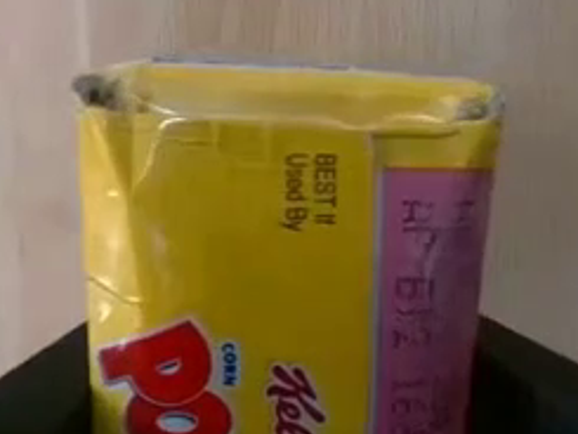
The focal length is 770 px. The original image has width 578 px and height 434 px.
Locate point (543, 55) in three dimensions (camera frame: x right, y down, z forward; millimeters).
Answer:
(103, -66, 319)

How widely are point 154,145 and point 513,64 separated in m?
0.276

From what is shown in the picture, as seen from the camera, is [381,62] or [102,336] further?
[381,62]

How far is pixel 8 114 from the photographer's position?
1.219 ft

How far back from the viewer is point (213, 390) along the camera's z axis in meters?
0.077

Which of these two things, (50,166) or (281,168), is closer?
(281,168)

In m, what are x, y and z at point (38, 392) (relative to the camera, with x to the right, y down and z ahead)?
(-0.025, 0.018, 0.074)

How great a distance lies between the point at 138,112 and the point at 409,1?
0.893ft

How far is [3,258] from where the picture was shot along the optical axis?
389 mm

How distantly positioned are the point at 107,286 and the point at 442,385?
0.036m

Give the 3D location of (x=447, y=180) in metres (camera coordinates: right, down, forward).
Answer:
(0.015, -0.004, 0.075)

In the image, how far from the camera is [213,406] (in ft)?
0.252

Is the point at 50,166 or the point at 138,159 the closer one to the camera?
the point at 138,159

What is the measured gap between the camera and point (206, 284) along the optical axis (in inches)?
2.95

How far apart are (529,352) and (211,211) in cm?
4.3

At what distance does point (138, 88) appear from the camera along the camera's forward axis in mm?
74

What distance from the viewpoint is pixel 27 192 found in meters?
0.378

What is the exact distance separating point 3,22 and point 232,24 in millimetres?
116

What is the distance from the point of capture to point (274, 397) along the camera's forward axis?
0.077 m

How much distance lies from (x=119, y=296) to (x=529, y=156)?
279 millimetres

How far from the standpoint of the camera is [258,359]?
0.076m
